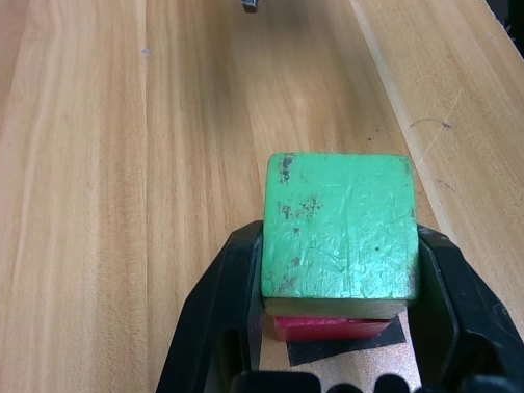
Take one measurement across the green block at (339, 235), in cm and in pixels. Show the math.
Physical size: about 3.8 cm
Opposite edges: (264, 234), (417, 237)
Apparent size = sqrt((417 - 264)^2 + (237 - 234)^2) = 153 px
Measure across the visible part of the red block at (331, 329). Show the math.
Physical size: about 3.8 cm
Opposite edges: (273, 328), (379, 331)
Apparent size = sqrt((379 - 273)^2 + (331 - 328)^2) = 106 px
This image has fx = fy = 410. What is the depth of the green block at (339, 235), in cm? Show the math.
Depth = focal length * physical size / apparent size = 410 * 3.8 / 153 = 10.2 cm
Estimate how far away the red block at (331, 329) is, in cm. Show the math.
Depth = focal length * physical size / apparent size = 410 * 3.8 / 106 = 14.7 cm
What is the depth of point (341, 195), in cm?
10.6
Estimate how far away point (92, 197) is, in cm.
20.5
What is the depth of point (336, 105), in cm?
23.4
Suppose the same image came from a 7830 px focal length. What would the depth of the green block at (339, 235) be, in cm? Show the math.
Depth = focal length * physical size / apparent size = 7830 * 3.8 / 153 = 194.5 cm
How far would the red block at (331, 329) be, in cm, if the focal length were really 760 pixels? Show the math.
Depth = focal length * physical size / apparent size = 760 * 3.8 / 106 = 27.2 cm
